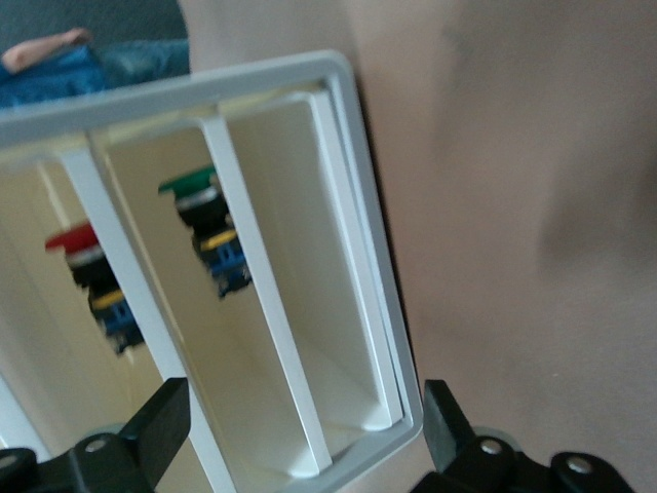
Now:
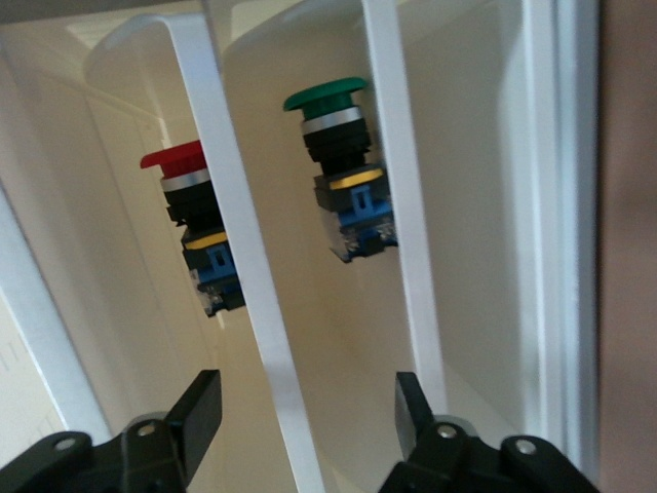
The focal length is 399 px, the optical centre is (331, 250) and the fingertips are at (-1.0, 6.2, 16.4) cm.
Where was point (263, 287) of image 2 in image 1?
[158, 327]
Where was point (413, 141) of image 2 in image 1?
[252, 213]
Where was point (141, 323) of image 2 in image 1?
[58, 369]
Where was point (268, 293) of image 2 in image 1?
[162, 331]
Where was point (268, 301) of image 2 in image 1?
[163, 337]
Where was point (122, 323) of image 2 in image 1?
[43, 372]
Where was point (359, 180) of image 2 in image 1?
[221, 239]
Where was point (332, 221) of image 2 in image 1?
[207, 269]
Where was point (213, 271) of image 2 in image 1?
[116, 321]
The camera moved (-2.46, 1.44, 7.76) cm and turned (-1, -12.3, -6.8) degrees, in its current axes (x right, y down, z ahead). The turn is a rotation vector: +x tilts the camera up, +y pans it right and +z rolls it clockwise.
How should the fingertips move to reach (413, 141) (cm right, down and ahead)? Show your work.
Match in image 1: (252, 213)
Lens distortion: small
Without the rotation = (252, 213) rotated by (1, 12.3, 6.8) degrees = (344, 203)
Parallax in x = 344 - 413 = -69 px
Pixels from centre = 344 - 331 = 13 px
Depth = (focal length * move right - pixels from centre * move ahead) / parallax = (399 * (-2.46) - 13 * 7.76) / (-69) = (-981.54 - 100.88) / (-69) = -1082.42 / (-69) = 15.7 cm
Right of the camera = (x - centre x) * depth / focal length = (413 - 331) * 15.7 / 399 = 3.2 cm
Down from the camera = (y - centre y) * depth / focal length = (141 - 250) * 15.7 / 399 = -4.3 cm
Offset = (right, down, depth) - fingertips = (3.2, -4.3, 15.7) - (-1.0, 6.2, 16.4) = (4.2, -10.5, -0.7) cm
Would closing now pinch that exact spot? no
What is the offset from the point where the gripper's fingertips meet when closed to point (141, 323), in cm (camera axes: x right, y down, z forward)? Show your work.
Match in image 1: (58, 369)
Lens distortion: small, but the point shifts too little to triangulate reliably
Estimated depth: about 19.3 cm
Right of the camera = (x - centre x) * depth / focal length = (141 - 331) * 19.3 / 399 = -9.2 cm
Down from the camera = (y - centre y) * depth / focal length = (323 - 250) * 19.3 / 399 = 3.5 cm
Offset = (right, down, depth) - fingertips = (-9.2, 3.5, 19.3) - (-1.0, 6.2, 16.4) = (-8.2, -2.7, 2.9) cm
Would closing now pinch that exact spot? no
